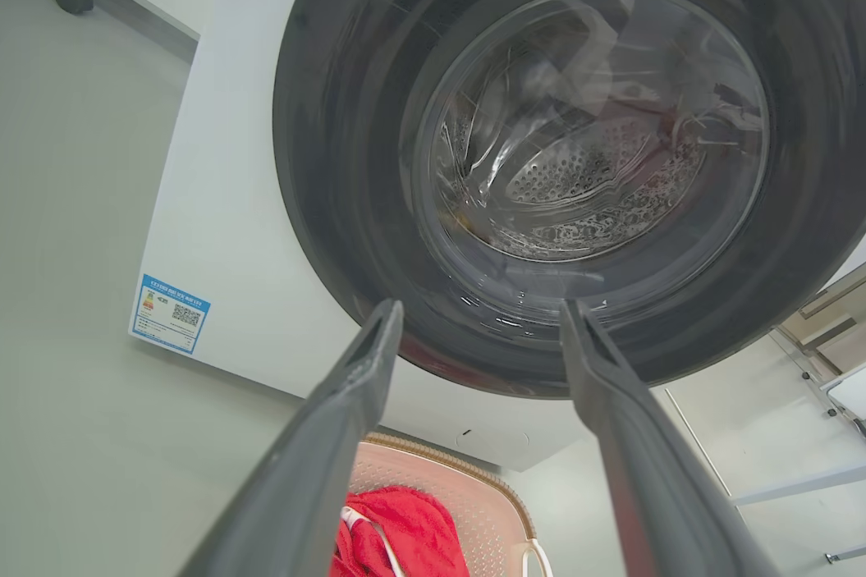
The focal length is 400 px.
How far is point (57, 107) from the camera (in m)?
0.558
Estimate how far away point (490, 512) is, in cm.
51.1
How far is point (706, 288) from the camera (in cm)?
40.3
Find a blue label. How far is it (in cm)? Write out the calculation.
Position in the image: (168, 313)
Edge pixels: (136, 303), (203, 327)
Apparent size = √((203 - 136)² + (327 - 303)²) = 71 px
Physical size ≈ 8.7 cm
Distance from the camera = focal length · physical size / apparent size = 400 · 8.7 / 71 = 49.0 cm
